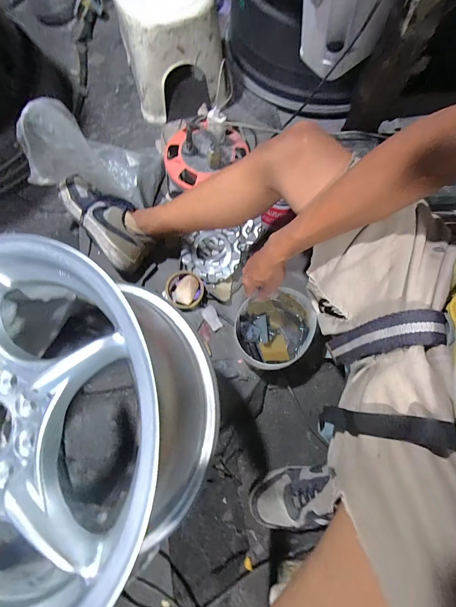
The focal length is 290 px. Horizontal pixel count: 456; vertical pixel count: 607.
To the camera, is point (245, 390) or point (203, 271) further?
point (203, 271)

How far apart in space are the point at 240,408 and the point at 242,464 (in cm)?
10.7

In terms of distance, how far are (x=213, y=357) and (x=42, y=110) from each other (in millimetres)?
571

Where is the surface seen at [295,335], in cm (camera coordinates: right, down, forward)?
(14.2, 6.7, 61.7)

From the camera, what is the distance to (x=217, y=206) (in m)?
0.55

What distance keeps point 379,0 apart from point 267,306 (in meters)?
0.51

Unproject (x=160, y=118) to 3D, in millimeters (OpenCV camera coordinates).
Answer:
(-184, -504, 798)

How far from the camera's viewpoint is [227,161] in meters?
0.70

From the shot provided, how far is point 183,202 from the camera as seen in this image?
1.937 ft

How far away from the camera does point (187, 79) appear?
2.370ft

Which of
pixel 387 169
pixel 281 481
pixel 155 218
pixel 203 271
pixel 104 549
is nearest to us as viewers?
pixel 104 549

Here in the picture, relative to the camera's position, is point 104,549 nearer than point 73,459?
Yes

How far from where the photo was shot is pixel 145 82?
713mm

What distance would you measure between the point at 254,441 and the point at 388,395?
0.36 meters

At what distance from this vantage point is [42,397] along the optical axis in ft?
0.93

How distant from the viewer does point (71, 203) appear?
632 millimetres

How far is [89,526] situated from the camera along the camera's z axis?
1.360ft

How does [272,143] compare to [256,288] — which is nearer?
[272,143]

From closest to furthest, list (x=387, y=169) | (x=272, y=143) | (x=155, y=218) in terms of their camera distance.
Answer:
(x=387, y=169)
(x=272, y=143)
(x=155, y=218)

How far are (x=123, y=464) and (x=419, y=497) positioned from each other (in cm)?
52.2

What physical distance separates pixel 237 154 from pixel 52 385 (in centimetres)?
70.3

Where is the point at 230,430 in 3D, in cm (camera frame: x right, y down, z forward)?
(0.5, 25.9, 59.8)

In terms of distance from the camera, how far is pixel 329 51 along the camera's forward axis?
476 mm
